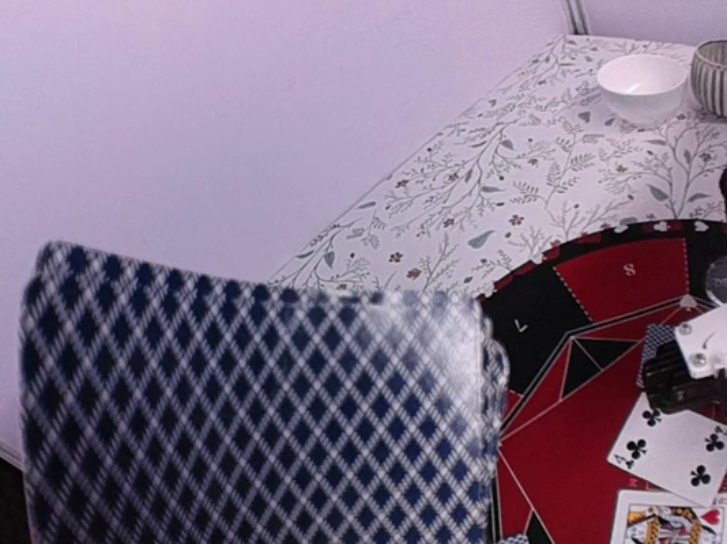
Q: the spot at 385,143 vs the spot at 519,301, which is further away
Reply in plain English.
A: It would be the spot at 385,143.
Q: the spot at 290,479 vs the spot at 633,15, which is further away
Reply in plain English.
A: It would be the spot at 633,15.
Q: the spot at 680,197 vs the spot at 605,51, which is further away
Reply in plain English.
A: It would be the spot at 605,51.
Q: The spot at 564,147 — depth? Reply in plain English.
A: Somewhere near 53.3 cm.
